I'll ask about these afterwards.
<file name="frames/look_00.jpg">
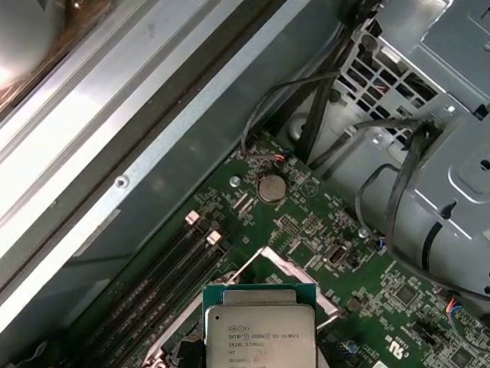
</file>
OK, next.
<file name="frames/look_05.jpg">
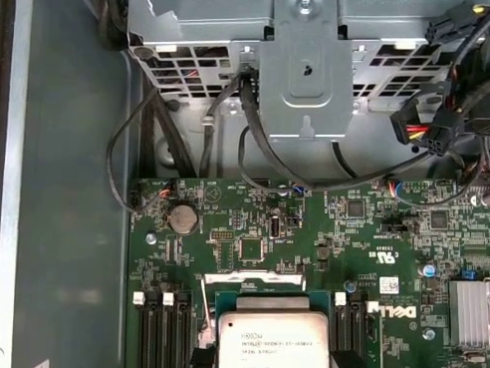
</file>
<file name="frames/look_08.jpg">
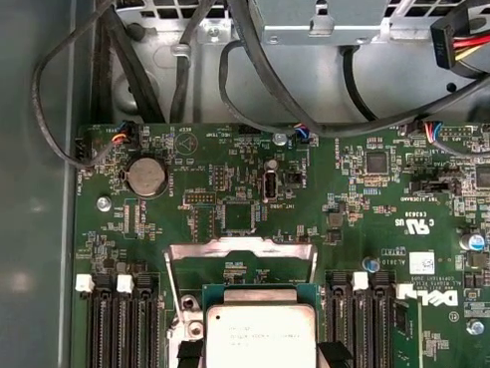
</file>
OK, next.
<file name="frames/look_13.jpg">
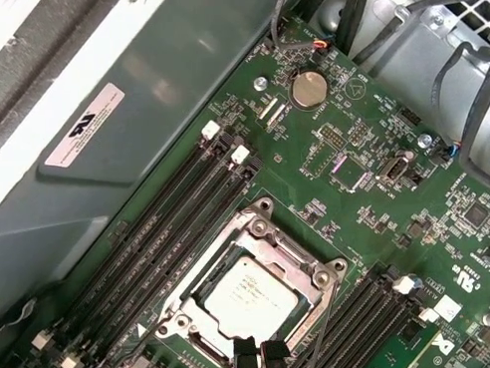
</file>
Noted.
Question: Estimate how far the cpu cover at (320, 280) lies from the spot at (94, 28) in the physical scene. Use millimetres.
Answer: 182

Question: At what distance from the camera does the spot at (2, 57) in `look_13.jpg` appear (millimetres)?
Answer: 77

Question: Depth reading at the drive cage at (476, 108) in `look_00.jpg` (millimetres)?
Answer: 216

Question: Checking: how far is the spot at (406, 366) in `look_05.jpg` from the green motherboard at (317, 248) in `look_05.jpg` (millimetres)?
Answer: 101

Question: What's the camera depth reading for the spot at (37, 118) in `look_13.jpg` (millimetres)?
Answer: 79

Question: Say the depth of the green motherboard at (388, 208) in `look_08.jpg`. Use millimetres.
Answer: 209

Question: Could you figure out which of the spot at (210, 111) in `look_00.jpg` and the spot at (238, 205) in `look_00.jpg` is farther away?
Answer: spot at (238, 205) in `look_00.jpg`

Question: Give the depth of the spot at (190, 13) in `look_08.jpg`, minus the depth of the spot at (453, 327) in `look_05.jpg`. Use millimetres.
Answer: -39

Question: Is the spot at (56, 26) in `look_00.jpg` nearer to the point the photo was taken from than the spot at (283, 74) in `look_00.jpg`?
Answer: Nope

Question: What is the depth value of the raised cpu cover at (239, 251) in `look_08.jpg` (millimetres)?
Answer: 207

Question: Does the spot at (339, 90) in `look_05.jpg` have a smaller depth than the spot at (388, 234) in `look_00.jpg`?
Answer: Yep

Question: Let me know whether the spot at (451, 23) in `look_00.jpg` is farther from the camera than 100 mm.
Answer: Yep

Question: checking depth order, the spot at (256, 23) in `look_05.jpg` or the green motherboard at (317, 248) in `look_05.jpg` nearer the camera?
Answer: spot at (256, 23) in `look_05.jpg`

